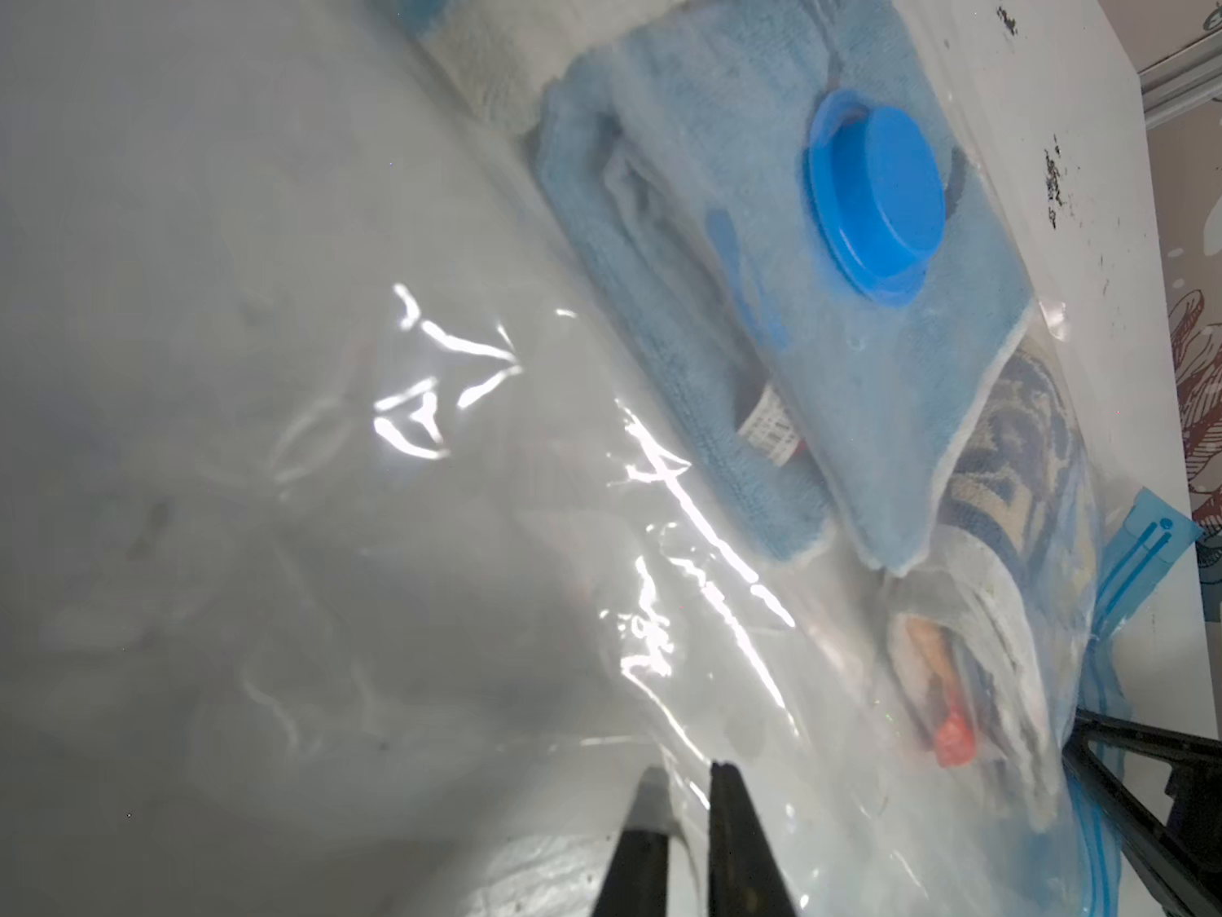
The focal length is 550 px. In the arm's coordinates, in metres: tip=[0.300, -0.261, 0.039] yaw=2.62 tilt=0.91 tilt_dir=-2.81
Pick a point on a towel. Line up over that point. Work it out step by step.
Towel: at (676, 116)
Going straight down, the gripper lands at: (609, 754)
Gap right in the picture ≈ -0.002 m
Gap up in the picture ≈ 0.124 m
Picture right, in the arm's axes = (cos(yaw), sin(yaw)) = (cos(2.62), sin(2.62)) = (-0.867, 0.498)
Picture up, in the arm's axes = (-sin(yaw), cos(yaw)) = (-0.498, -0.867)
Move = gap right × picture right + gap up × picture up = -0.002 × (-0.867, 0.498) + 0.124 × (-0.498, -0.867) = (-0.060, -0.109) m
New position = tip + move = (0.300, -0.261) + (-0.060, -0.109) = (0.240, -0.370) m
Length of the move = √((-0.060)² + (-0.109)²) = 0.124 m
Lined up already (within 0.02 m)? 0.124 ≥ 0.02, so no
